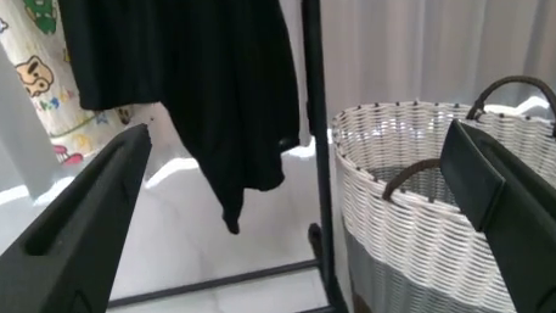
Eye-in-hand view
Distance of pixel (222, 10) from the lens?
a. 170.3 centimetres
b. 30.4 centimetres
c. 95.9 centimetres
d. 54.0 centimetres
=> d. 54.0 centimetres
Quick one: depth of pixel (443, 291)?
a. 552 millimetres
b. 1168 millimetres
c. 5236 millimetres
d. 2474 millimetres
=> a. 552 millimetres
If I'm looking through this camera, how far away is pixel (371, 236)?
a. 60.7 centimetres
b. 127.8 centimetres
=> a. 60.7 centimetres
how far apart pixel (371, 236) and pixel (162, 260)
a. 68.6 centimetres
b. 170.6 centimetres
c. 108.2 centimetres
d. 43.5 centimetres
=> a. 68.6 centimetres
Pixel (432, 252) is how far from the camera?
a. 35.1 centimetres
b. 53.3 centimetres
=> b. 53.3 centimetres
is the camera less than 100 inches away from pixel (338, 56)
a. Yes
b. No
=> a. Yes
